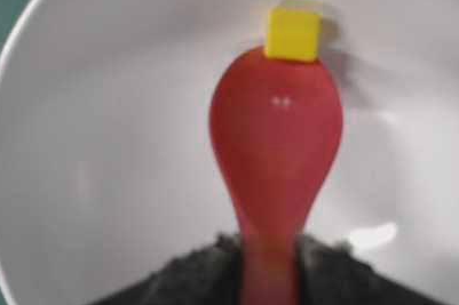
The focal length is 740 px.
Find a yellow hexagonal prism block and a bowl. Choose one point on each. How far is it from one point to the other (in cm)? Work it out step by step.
Yellow hexagonal prism block: at (293, 31), depth ≈ 19.4 cm
Bowl: at (92, 170), depth ≈ 23.1 cm
Offset across the image ≈ 7.0 cm
Depth offset = 23.1 - 19.4 = 3.7 cm
Total distance = √(offset across the image² + depth offset²) = √(7.0² + 3.7²) = 7.9 cm
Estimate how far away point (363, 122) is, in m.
0.24
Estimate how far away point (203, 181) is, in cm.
24.6
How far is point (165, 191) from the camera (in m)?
0.25
